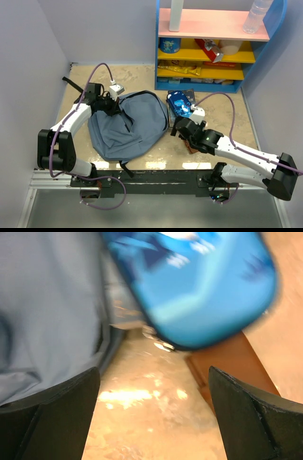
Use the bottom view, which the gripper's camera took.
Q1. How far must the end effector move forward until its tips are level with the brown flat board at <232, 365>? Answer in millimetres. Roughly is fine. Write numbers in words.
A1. forty-nine millimetres

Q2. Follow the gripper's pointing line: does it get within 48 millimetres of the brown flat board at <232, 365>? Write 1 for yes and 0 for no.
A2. 0

